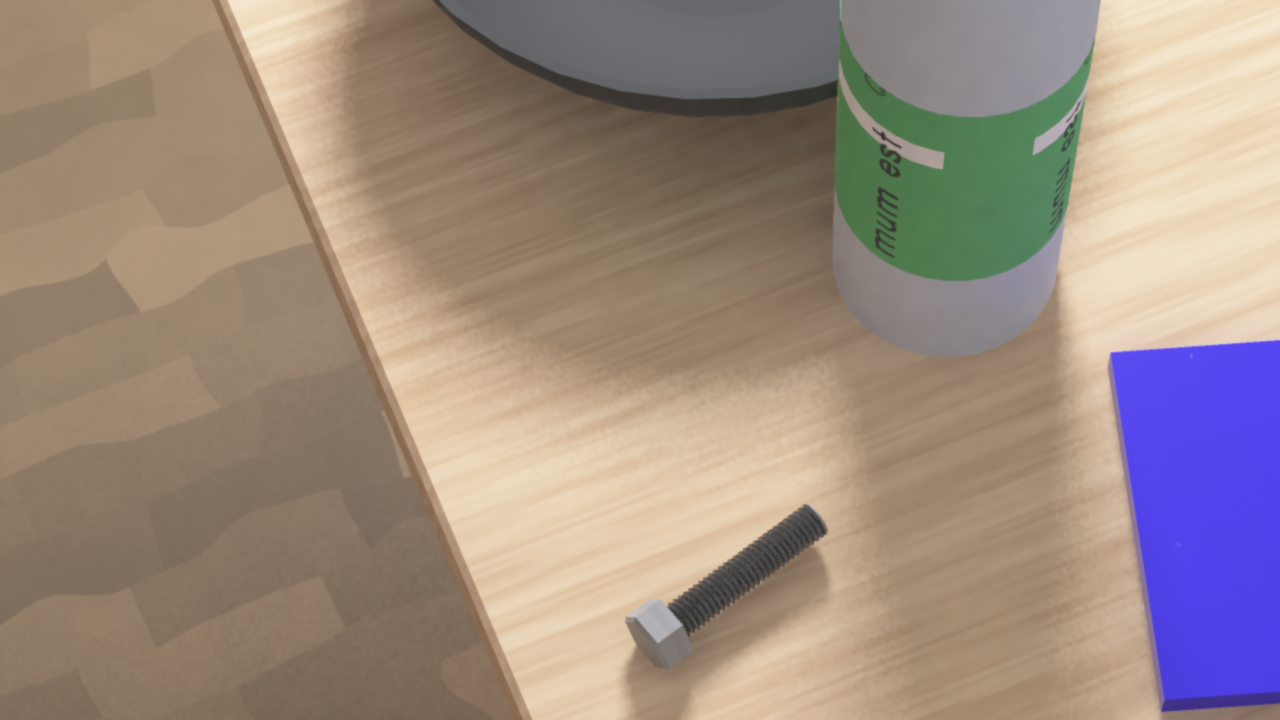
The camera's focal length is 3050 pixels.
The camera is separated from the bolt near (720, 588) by 2.5 feet.
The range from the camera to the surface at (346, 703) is 5.7 feet.
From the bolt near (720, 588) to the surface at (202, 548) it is 3.5 feet.
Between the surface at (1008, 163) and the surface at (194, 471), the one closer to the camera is the surface at (1008, 163).
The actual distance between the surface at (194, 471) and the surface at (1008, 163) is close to 3.8 feet.
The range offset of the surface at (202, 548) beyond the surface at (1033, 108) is 3.5 feet.
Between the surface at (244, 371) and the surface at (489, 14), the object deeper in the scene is the surface at (244, 371).
